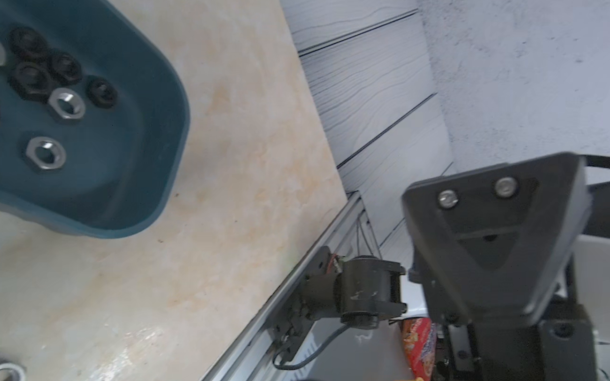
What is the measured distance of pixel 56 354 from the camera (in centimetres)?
22.0

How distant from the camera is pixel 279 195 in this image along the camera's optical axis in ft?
1.618

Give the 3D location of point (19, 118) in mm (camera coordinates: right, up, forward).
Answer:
(-214, 49, 239)

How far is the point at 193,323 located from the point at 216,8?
38.8 centimetres

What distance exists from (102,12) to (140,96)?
6.9 cm

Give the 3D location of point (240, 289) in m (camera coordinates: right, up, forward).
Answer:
(-0.081, -0.119, 0.385)

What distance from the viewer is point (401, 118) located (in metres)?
0.681

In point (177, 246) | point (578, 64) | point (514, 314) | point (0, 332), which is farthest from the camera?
point (578, 64)

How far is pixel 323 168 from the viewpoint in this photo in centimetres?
63.2

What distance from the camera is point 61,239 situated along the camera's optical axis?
0.242 m

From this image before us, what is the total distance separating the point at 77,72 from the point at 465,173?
30.4cm

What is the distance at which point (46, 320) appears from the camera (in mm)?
221

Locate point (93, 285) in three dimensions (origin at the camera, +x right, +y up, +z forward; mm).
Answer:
(-177, -75, 252)

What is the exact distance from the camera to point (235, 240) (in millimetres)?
395

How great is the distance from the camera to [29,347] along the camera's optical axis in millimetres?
208

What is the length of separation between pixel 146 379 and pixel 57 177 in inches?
7.07

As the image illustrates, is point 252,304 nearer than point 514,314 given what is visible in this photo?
No

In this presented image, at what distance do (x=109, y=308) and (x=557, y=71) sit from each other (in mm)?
699

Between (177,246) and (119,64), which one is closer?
(119,64)

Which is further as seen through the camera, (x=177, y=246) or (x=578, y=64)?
(x=578, y=64)

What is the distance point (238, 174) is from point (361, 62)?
14.85 inches

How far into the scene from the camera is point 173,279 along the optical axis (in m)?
0.313

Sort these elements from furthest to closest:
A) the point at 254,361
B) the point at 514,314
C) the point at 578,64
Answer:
the point at 578,64 > the point at 254,361 > the point at 514,314
